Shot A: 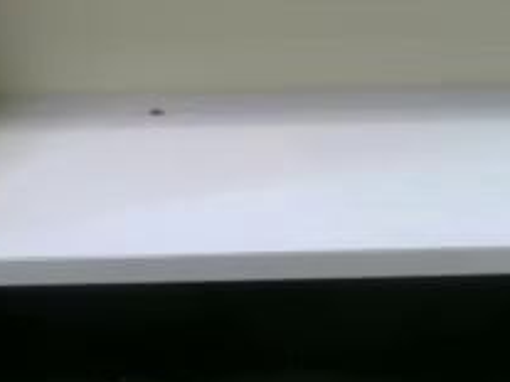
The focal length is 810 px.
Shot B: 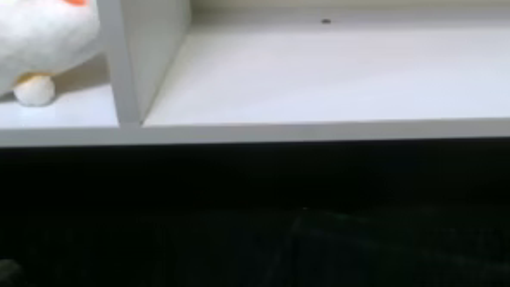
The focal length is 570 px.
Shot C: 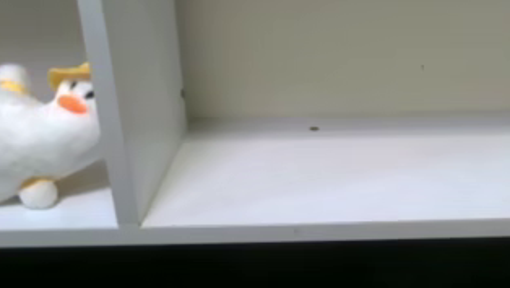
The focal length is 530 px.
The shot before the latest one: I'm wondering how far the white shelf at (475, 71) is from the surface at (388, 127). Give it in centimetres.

9.0 centimetres.

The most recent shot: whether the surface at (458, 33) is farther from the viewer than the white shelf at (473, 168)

Yep.

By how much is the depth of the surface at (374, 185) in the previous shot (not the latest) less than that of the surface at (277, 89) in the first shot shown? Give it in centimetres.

10.2 centimetres.

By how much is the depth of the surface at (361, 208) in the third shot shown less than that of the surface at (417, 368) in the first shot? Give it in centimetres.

6.5 centimetres.

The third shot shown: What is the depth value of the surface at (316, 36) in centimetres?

45.9 centimetres.

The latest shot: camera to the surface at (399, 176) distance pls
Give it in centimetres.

36.7 centimetres.

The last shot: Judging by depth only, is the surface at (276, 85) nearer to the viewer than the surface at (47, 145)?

Nope.

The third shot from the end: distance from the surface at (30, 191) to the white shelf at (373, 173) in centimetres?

16.1 centimetres.

